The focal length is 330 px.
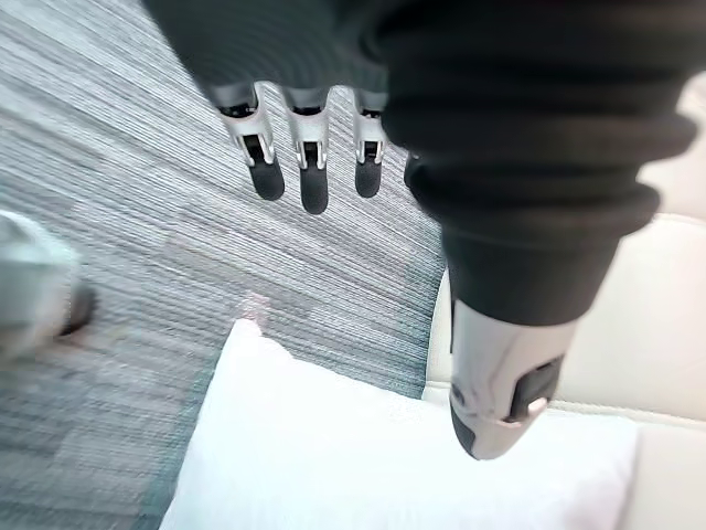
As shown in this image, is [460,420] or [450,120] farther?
[460,420]

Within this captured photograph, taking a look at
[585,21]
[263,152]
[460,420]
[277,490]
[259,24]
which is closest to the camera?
[585,21]

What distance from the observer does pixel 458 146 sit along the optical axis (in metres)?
0.054

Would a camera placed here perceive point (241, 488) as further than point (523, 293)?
Yes

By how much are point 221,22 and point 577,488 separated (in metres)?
0.308

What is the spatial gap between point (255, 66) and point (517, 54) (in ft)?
0.179

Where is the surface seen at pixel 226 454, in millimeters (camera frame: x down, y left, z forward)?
(154, 113, 285)

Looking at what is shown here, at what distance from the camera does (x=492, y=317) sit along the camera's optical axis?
0.222 ft

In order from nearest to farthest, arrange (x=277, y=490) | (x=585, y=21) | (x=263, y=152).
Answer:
(x=585, y=21)
(x=263, y=152)
(x=277, y=490)

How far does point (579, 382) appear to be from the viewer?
309 millimetres

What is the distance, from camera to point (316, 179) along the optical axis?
169mm

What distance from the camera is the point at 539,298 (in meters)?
0.062

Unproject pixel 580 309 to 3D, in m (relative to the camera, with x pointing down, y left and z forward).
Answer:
(0.007, -0.045, 0.067)

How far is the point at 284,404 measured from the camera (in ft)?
0.980

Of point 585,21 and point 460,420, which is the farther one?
point 460,420

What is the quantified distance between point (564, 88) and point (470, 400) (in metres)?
0.071

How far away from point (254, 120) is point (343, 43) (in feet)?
0.268

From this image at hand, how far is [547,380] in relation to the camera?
7.8 centimetres

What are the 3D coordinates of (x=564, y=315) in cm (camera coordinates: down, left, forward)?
(0.8, -4.0, 6.5)

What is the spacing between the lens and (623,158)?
0.050 metres

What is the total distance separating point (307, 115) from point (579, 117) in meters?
0.112

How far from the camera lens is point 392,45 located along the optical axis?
0.172 ft

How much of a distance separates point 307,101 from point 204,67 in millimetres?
49
